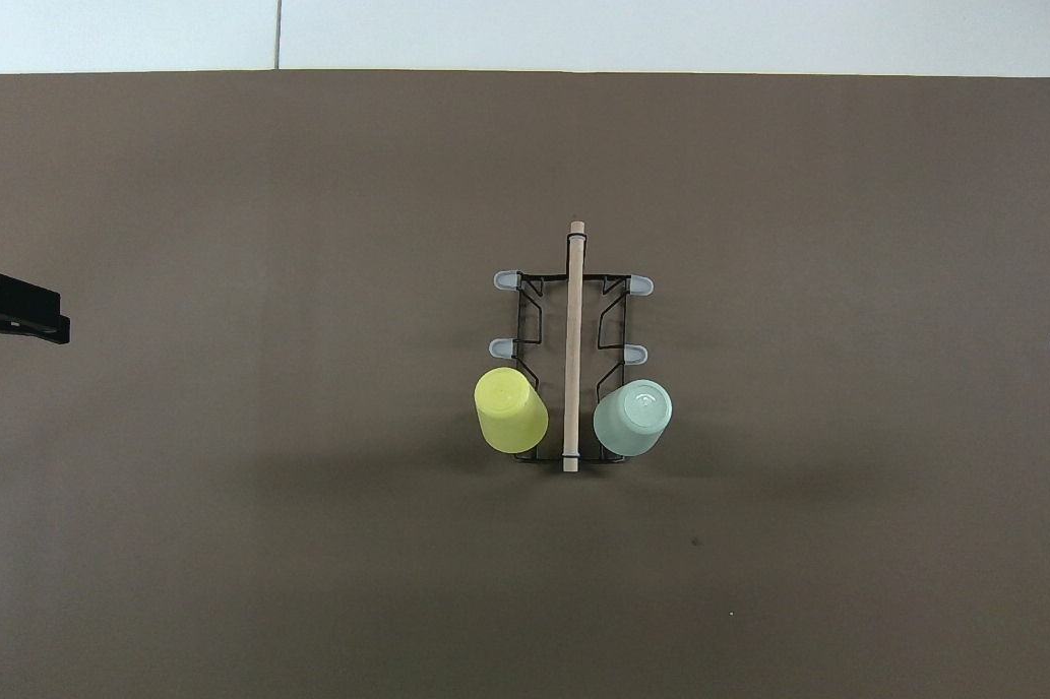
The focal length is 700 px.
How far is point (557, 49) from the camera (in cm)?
91.0
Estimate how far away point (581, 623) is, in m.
0.821
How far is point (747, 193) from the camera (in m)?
0.884
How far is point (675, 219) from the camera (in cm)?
87.8
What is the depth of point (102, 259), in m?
0.875
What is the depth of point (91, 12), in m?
0.919
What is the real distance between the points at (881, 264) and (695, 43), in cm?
37.3
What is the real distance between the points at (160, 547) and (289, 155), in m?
0.504
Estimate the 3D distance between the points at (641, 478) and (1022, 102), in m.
0.689
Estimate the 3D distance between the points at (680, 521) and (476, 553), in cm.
24.9
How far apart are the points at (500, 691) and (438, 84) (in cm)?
75.1
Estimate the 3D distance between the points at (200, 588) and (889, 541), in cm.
82.0
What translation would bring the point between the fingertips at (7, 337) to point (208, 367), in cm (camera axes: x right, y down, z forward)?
0.1, 2.4, 30.5
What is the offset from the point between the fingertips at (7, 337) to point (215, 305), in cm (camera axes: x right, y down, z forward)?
0.3, -5.3, 31.9
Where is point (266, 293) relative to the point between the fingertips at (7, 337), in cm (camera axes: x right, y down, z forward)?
6.5, -6.9, 32.2
